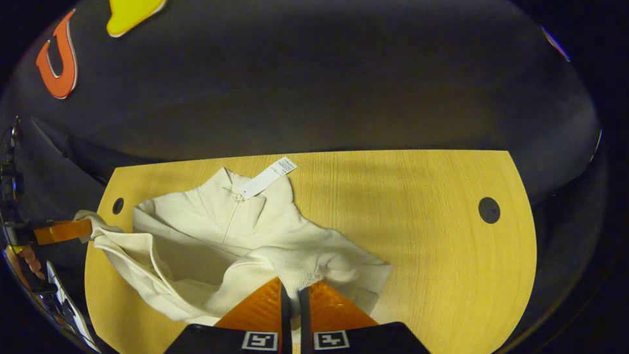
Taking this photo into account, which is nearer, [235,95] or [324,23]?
[324,23]

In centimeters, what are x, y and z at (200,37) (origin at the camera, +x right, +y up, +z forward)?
(-14.5, 21.5, 18.8)

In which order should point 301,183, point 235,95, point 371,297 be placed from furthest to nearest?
point 301,183 → point 235,95 → point 371,297

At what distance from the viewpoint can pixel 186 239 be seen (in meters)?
0.32

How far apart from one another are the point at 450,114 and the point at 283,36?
0.989ft

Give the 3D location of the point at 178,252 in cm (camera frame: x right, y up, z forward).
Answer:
(-24.3, -15.6, 29.7)

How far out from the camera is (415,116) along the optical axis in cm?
31.9

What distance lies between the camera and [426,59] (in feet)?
0.69

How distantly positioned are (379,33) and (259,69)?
6.75 inches

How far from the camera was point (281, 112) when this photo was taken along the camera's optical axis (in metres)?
0.33

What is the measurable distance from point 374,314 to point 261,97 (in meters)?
0.42

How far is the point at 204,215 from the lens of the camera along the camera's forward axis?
1.152 ft

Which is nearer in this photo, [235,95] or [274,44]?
[274,44]

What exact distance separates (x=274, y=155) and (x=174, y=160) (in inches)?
11.48

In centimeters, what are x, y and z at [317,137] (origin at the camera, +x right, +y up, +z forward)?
(0.6, 8.6, 39.3)

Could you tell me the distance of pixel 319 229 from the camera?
320mm

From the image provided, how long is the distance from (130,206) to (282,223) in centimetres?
44.1

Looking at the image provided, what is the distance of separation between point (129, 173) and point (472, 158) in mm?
948

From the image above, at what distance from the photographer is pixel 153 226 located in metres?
0.32

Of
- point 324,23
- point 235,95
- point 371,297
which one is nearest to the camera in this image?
point 324,23

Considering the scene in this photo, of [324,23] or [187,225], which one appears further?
[187,225]

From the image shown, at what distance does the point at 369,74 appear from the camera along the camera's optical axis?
0.25m

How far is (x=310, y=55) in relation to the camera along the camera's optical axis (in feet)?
0.76
